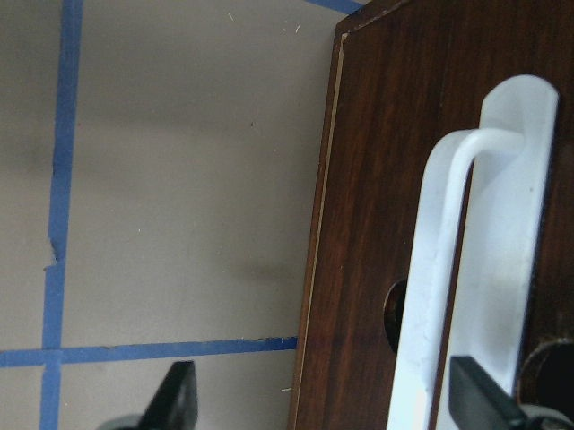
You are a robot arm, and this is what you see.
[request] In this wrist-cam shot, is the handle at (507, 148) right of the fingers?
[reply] Yes
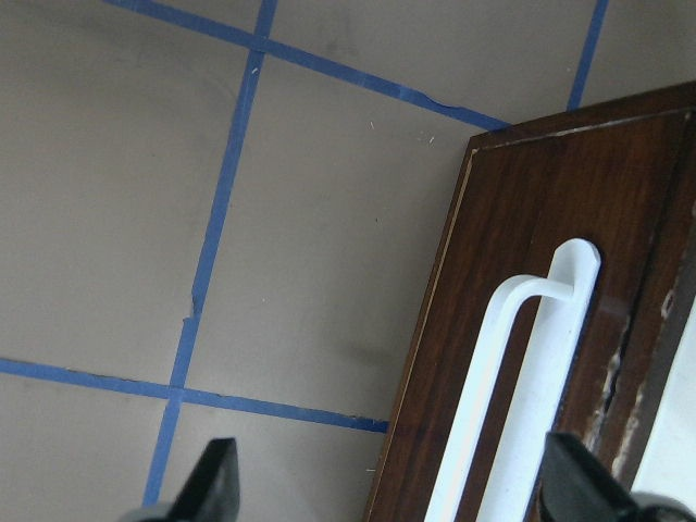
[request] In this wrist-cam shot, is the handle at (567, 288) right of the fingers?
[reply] Yes
